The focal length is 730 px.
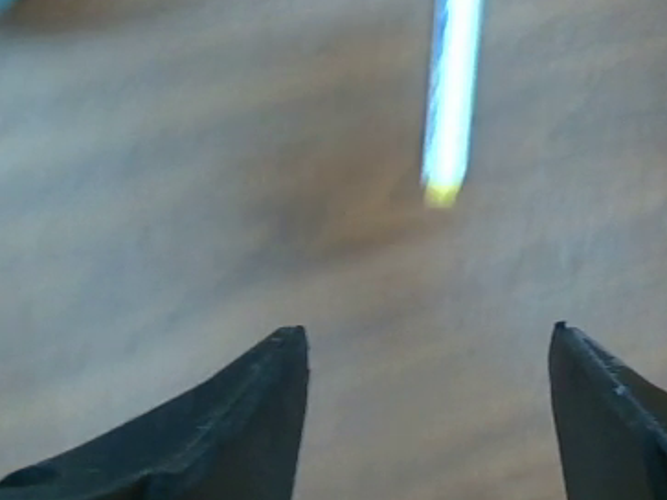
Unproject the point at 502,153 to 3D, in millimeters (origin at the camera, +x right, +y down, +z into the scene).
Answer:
(54, -31, 225)

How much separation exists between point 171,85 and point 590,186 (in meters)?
0.134

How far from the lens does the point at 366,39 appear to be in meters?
0.217

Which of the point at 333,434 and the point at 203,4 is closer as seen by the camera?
the point at 203,4

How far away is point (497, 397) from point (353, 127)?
0.104m

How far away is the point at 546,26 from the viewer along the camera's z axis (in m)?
0.215

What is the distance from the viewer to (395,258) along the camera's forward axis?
23.4cm

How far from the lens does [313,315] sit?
9.43 inches

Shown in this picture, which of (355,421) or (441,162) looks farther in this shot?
(355,421)

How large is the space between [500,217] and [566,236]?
23 millimetres

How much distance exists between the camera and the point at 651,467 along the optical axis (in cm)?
7.4

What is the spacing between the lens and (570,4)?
213mm

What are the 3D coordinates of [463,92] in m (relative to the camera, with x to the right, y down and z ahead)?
(0.039, -0.047, 0.214)

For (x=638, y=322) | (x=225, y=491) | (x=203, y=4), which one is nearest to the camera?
(x=225, y=491)

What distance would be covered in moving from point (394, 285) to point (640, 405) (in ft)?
0.473

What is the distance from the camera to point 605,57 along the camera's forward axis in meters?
0.216

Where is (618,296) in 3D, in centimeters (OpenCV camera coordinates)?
(9.7, 1.6, 23.6)

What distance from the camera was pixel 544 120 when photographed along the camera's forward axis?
22.2 centimetres

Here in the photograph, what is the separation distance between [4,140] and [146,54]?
0.050 metres

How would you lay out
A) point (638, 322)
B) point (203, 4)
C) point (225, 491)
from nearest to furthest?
point (225, 491) → point (203, 4) → point (638, 322)

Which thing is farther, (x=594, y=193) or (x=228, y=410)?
(x=594, y=193)

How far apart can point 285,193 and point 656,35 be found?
126 mm

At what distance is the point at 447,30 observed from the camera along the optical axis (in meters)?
0.211
